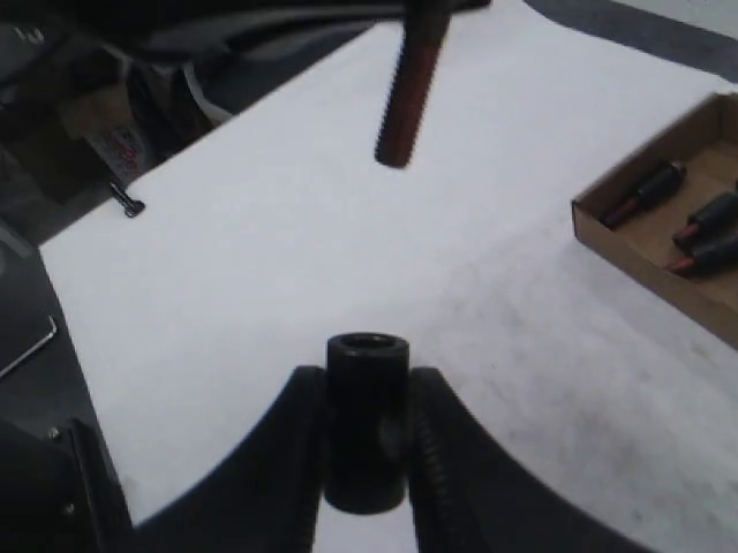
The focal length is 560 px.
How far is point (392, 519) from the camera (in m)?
0.35
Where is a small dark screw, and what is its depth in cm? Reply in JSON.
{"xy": [125, 203], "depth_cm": 65.2}
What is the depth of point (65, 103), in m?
1.74
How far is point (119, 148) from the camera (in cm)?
181.1
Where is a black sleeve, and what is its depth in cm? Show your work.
Pixel: (367, 425)
Edge pixels: (366, 514), (368, 333)
Size in the image = sqrt((368 - 366)^2 + (514 - 333)^2) = 181 px
Real size: about 3.5 cm
Distance from the camera = focal length * real size / size in the image = 560 * 3.5 / 181 = 10.8 cm
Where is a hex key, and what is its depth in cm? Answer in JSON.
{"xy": [45, 339], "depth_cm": 55.9}
